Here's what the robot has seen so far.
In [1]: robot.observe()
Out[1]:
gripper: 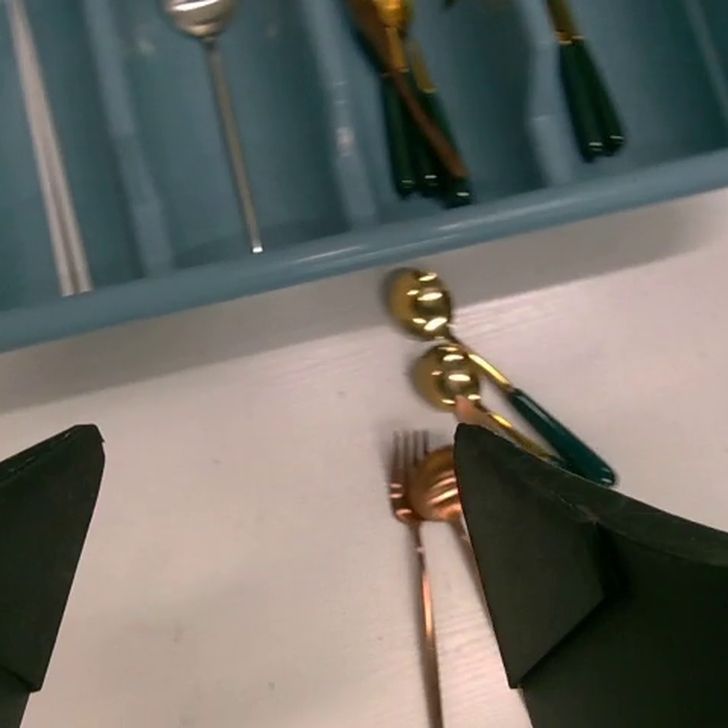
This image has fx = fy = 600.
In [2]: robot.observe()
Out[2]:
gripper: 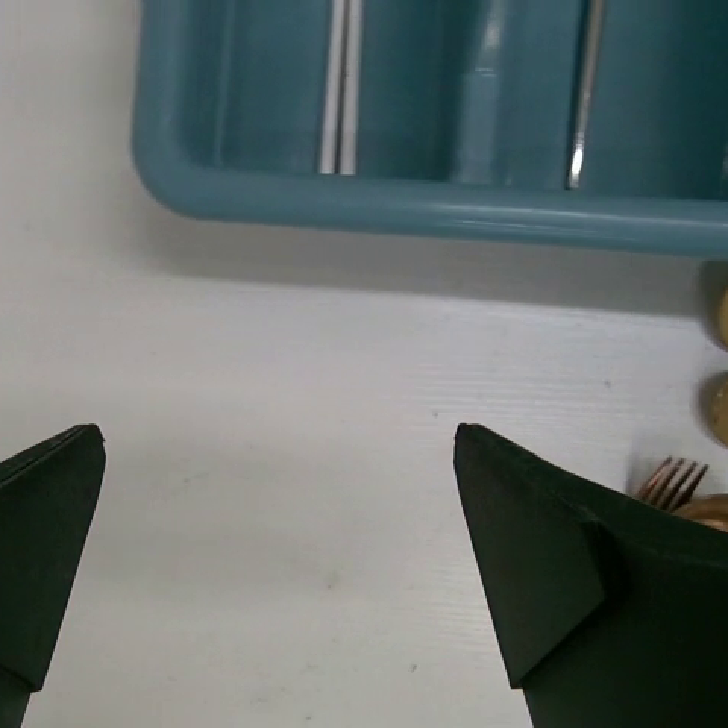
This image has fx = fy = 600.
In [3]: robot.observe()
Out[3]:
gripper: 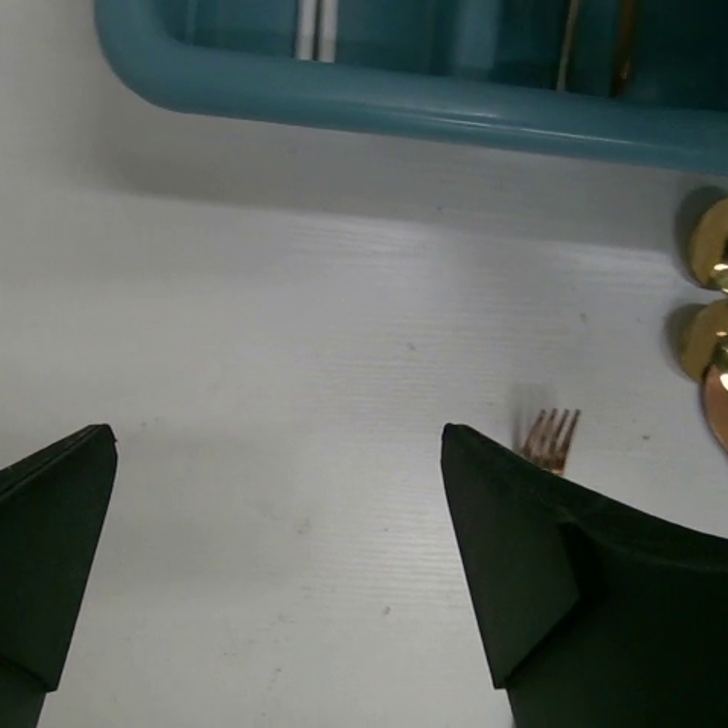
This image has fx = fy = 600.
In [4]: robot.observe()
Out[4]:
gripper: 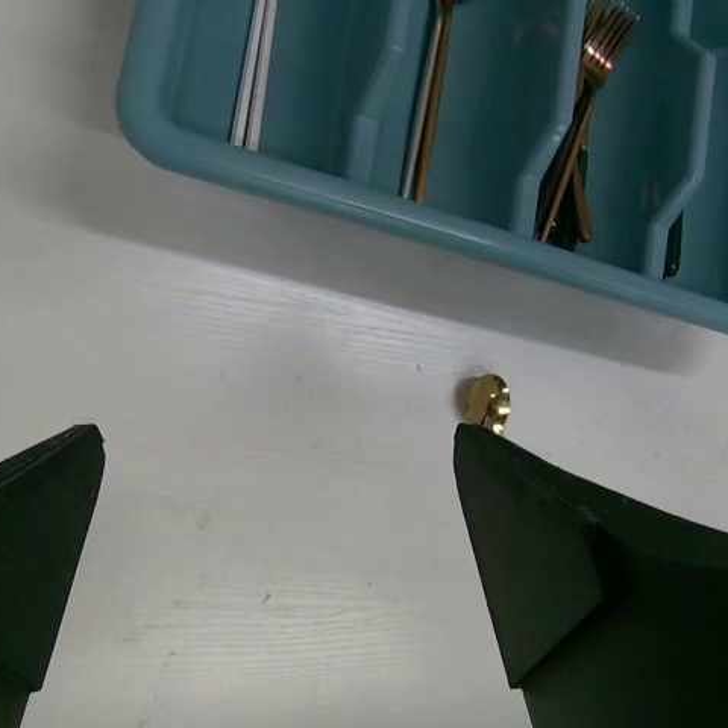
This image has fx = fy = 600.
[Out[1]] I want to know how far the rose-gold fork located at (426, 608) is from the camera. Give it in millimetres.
Its depth is about 361 millimeters.
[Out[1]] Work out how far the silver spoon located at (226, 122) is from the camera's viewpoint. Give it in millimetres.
Estimated at 392 millimeters.
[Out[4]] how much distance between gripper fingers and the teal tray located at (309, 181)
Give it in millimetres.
178 millimeters, roughly.
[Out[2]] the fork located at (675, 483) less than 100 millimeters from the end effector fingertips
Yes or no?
No.
